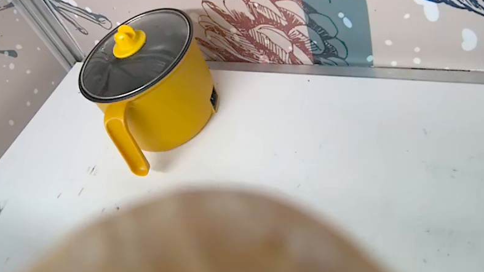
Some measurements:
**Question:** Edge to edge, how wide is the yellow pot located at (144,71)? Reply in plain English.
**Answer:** About 150 mm, judging by the image.

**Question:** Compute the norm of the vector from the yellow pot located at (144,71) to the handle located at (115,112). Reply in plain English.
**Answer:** approx 61 mm

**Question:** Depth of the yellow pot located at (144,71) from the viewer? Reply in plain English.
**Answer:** I'd estimate 526 mm.

